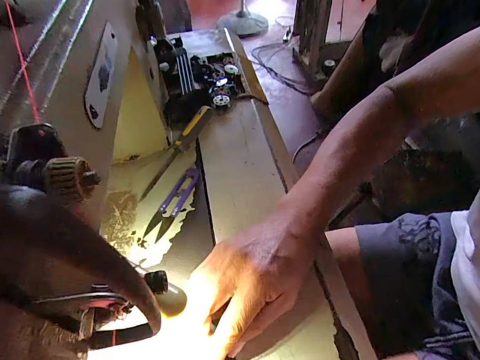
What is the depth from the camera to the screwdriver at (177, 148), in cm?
37.6
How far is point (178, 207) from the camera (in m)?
0.330
